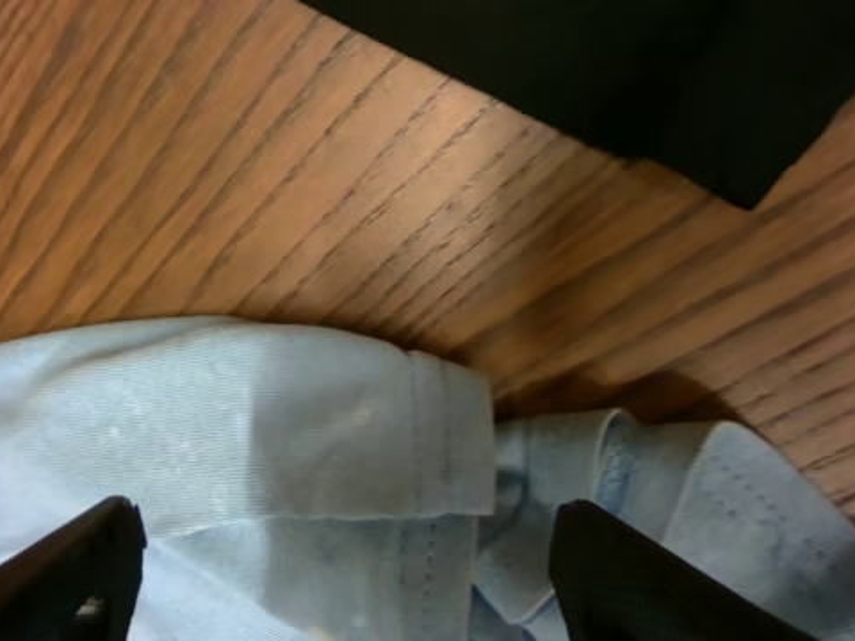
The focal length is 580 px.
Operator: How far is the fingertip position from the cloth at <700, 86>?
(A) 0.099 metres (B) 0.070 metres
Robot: A
